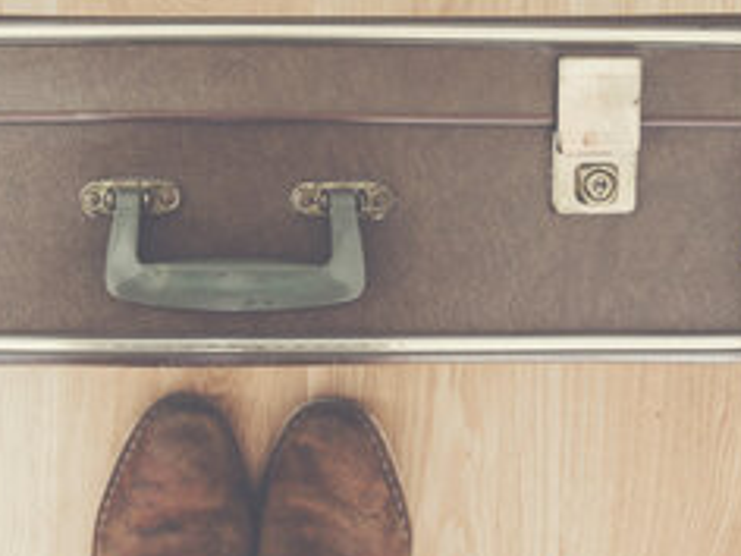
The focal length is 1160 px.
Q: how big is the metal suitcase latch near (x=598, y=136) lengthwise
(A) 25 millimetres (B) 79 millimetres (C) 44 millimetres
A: B
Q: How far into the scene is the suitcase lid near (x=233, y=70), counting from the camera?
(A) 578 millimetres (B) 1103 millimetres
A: A
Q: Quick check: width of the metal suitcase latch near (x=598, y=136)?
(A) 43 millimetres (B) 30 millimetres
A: A
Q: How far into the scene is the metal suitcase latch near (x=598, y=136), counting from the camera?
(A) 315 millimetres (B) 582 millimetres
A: B
